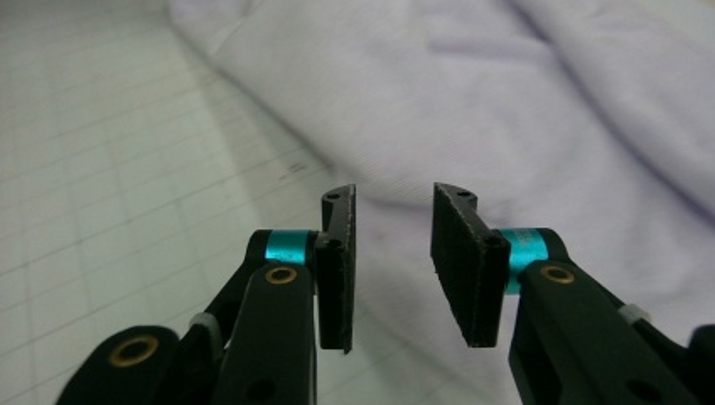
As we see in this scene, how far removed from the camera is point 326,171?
7.73 inches

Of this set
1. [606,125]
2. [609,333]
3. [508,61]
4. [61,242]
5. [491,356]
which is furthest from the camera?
[508,61]

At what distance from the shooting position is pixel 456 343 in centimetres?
15.0

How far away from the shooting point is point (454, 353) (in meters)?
0.148

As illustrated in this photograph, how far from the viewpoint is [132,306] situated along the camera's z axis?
0.159 m

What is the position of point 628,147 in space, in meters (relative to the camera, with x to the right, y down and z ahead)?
(0.152, -0.031, 0.204)

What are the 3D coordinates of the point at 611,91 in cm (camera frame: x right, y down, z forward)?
(15.8, -6.8, 22.6)

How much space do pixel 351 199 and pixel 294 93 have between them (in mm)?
150

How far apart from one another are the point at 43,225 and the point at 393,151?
18.2 cm

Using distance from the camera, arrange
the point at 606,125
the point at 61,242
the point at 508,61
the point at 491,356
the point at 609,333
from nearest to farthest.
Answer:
the point at 609,333 < the point at 491,356 < the point at 61,242 < the point at 606,125 < the point at 508,61

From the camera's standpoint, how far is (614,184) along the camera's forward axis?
0.627 feet

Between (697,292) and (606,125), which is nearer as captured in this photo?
(697,292)

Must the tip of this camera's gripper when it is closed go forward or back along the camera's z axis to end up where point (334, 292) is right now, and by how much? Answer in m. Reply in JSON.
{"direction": "back", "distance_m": 0.035}

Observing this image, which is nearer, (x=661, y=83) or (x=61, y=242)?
(x=61, y=242)

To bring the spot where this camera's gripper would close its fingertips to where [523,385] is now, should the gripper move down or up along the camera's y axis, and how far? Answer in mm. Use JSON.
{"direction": "down", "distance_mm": 29}

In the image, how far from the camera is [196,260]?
0.170 metres

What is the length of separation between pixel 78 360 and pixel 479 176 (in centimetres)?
20.0

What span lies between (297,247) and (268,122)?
15.1 cm

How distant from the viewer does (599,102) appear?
0.727 feet

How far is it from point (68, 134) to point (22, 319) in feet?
0.358

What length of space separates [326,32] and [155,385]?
258mm

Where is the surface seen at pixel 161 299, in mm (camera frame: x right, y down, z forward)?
(-86, 43, 161)

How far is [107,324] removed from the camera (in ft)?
0.509

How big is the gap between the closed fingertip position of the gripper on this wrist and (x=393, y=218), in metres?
0.070

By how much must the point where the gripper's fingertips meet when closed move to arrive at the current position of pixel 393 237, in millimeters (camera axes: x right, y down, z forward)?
(9, 10, 63)

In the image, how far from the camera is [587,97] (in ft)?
0.741

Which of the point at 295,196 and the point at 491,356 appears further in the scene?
the point at 295,196
